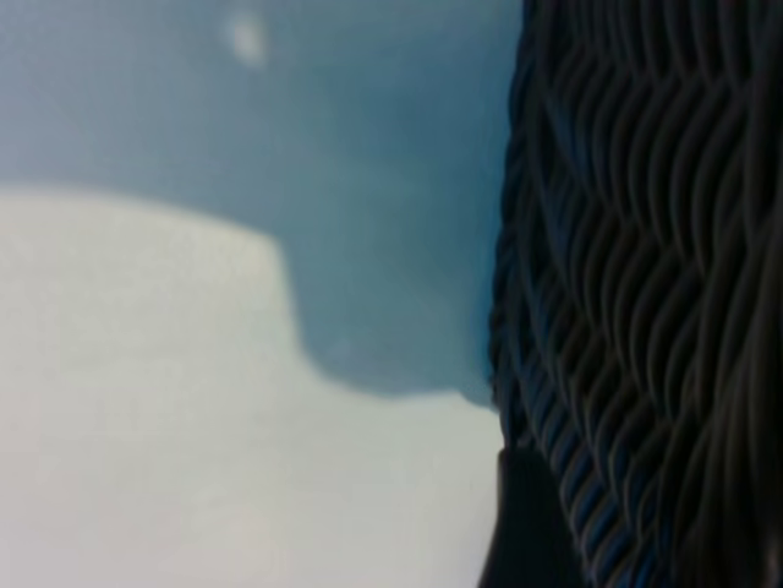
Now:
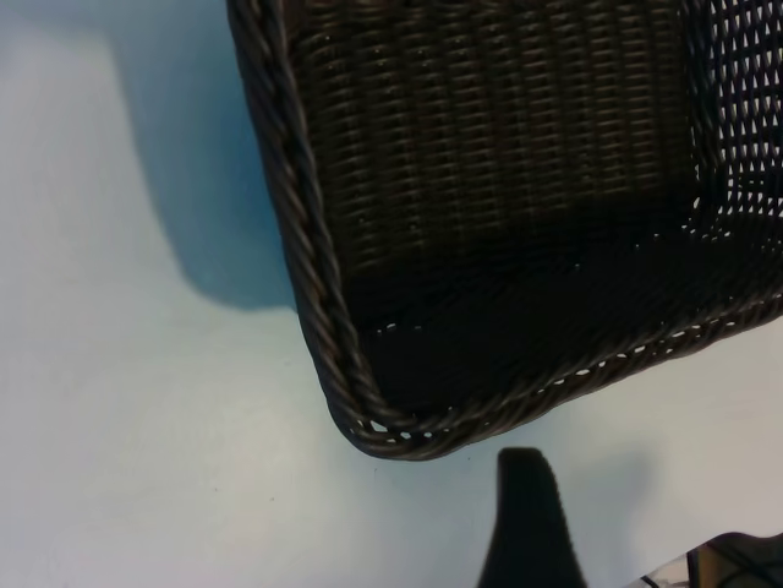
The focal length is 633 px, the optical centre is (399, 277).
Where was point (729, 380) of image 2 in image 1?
out of view
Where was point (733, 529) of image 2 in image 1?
out of view
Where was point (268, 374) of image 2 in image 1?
out of view
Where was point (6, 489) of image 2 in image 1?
out of view
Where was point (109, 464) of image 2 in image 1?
out of view
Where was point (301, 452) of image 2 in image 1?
out of view
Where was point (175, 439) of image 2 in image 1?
out of view
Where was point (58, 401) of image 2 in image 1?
out of view
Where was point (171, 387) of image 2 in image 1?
out of view
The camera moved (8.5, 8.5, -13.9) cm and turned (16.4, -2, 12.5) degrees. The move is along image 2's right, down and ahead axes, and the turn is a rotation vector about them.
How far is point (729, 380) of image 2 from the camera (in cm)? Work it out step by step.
In image 1: out of view, so can't triangulate
Depth ≈ 32.8 cm
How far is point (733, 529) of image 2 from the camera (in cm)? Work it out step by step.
In image 1: out of view, so can't triangulate
Depth ≈ 35.6 cm
